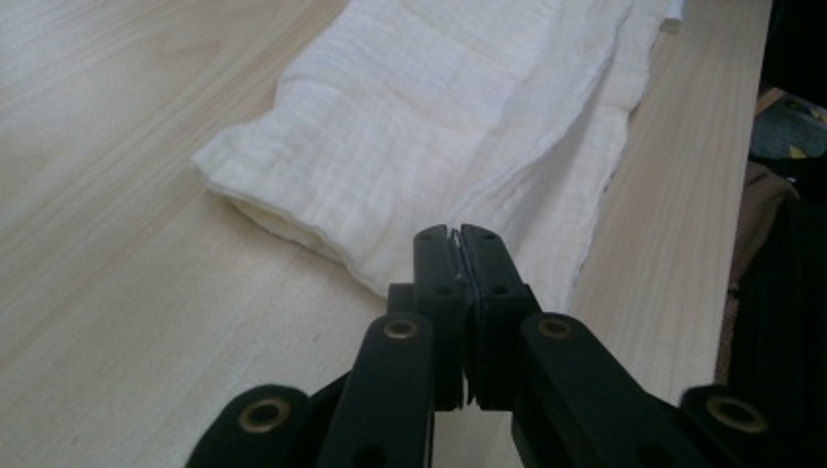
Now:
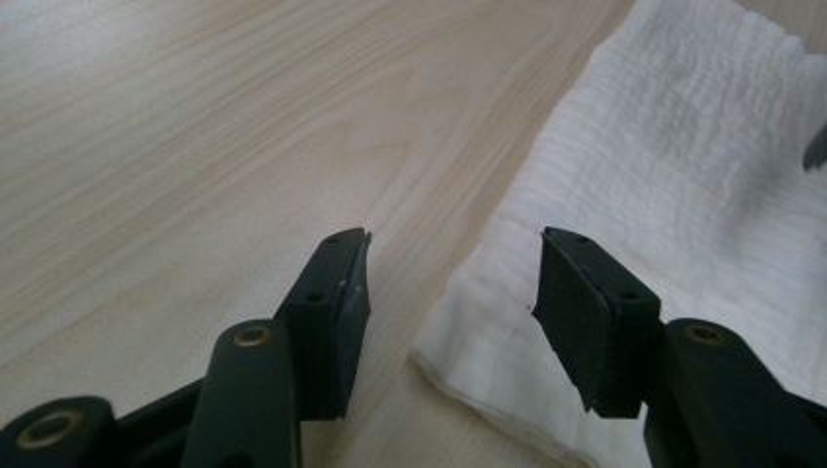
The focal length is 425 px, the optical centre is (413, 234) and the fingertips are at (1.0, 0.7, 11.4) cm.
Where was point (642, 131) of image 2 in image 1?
[425, 11]
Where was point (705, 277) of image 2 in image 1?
[466, 118]
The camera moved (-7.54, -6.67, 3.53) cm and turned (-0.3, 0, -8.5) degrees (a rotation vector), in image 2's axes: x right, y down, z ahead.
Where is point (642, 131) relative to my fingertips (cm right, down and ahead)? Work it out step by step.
In image 1: (425, 11)
Lens distortion: small
Without the rotation = (425, 11) rotated by (0.3, 0, 8.5) degrees = (458, 12)
Shift in x = 458 - 642 = -184 px
Pixels from centre = 458 - 413 = 45 px
Depth = (focal length * move right - pixels from centre * move ahead) / shift = (425 * (-7.54) - 45 * 3.53) / (-184) = (-3204.5 - 158.85) / (-184) = -3363.35 / (-184) = 18.3 cm
Right of the camera = (x - centre x) * depth / focal length = (642 - 413) * 18.3 / 425 = 9.9 cm
Down from the camera = (y - centre y) * depth / focal length = (131 - 234) * 18.3 / 425 = -4.4 cm
Offset = (right, down, depth) - fingertips = (9.9, -4.4, 18.3) - (1.0, 0.7, 11.4) = (8.9, -5.1, 6.9) cm
If I closed now, would that point be between the fingertips? no
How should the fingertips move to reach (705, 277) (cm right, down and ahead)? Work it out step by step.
In image 1: (466, 118)
Lens distortion: small
Without the rotation = (466, 118) rotated by (0.3, 0, 8.5) degrees = (483, 125)
Shift in x = 483 - 705 = -222 px
Pixels from centre = 483 - 413 = 70 px
Depth = (focal length * move right - pixels from centre * move ahead) / shift = (425 * (-7.54) - 70 * 3.53) / (-222) = (-3204.5 - 247.1) / (-222) = -3451.6 / (-222) = 15.5 cm
Right of the camera = (x - centre x) * depth / focal length = (705 - 413) * 15.5 / 425 = 10.6 cm
Down from the camera = (y - centre y) * depth / focal length = (277 - 234) * 15.5 / 425 = 1.6 cm
Offset = (right, down, depth) - fingertips = (10.6, 1.6, 15.5) - (1.0, 0.7, 11.4) = (9.6, 0.9, 4.1) cm
If I closed now, would that point be between the fingertips? no
